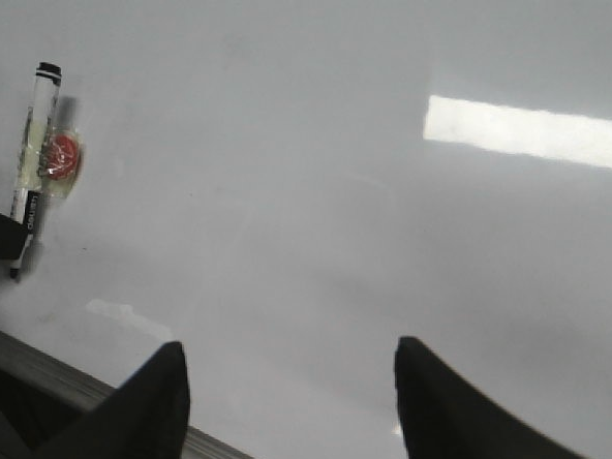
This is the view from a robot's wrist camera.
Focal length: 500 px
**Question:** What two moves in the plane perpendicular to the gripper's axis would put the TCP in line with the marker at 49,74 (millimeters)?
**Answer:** left 152 mm / up 54 mm

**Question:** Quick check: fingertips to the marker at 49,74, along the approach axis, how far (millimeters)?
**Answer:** 240 mm

